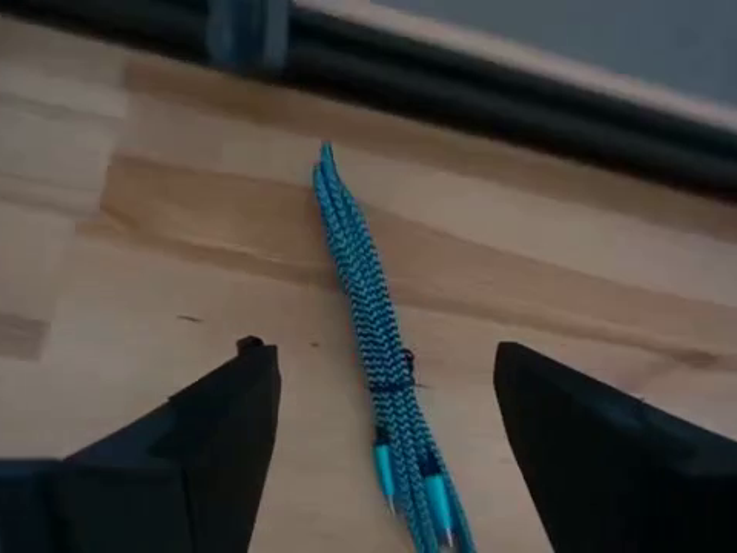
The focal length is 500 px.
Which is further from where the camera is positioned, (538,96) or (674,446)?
(538,96)

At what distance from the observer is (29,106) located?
0.142m

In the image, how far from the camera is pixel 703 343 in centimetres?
18.0

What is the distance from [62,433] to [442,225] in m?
0.129

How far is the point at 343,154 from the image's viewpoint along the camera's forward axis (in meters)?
0.160

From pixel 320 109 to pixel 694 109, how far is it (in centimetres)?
13.1

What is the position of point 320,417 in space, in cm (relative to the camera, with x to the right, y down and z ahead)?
(-1.5, 4.3, 15.0)

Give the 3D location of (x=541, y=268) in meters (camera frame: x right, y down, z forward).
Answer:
(0.058, -0.003, 0.170)

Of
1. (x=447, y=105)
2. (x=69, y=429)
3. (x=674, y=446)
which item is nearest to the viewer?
(x=674, y=446)

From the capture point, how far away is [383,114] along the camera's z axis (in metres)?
0.163

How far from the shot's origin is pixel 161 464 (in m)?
0.055

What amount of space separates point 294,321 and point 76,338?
62mm

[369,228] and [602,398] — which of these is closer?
[602,398]

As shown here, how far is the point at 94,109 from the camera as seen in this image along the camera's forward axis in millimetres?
145

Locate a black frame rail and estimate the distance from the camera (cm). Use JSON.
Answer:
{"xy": [499, 92], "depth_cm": 16.5}

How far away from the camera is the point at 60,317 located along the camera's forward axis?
138 mm

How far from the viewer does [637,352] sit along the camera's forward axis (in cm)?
17.4

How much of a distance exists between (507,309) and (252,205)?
8.9 centimetres
